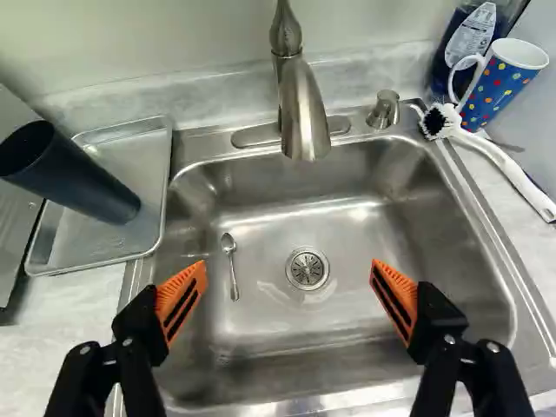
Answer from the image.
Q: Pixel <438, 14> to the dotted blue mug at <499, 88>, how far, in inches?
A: Roughly 7.6 inches.
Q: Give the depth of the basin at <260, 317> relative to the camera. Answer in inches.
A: The camera is 19.4 inches from the basin at <260, 317>.
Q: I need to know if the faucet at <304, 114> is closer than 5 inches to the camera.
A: No
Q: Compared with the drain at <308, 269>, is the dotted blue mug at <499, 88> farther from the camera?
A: No
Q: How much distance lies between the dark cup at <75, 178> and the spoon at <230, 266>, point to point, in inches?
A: I'd say 14.0 inches.
